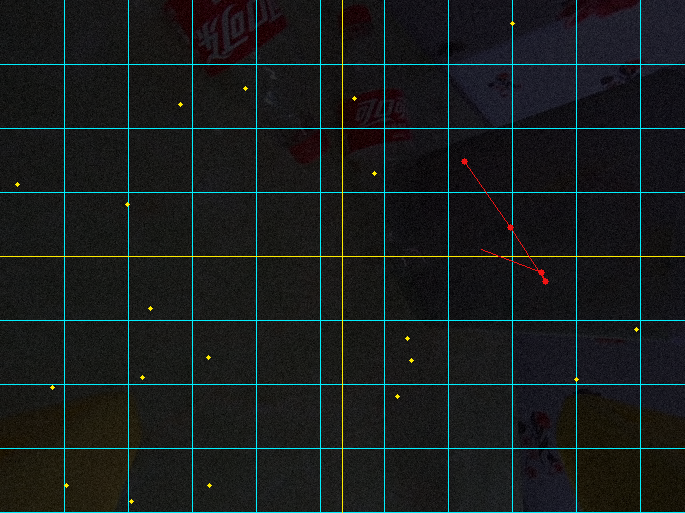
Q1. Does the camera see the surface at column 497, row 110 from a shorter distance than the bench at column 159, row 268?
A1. no

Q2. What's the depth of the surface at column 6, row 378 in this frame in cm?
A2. Roughly 17.9 cm from the viewpoint.

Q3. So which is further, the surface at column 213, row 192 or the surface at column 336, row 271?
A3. The surface at column 336, row 271 is further away.

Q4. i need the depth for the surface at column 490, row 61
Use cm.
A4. It's roughly 63.3 cm from the lens.

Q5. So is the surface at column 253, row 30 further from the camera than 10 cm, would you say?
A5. yes

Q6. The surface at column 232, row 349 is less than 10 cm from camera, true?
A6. no

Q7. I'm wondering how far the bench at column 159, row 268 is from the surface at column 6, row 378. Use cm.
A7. My estimate is 8.6 cm.

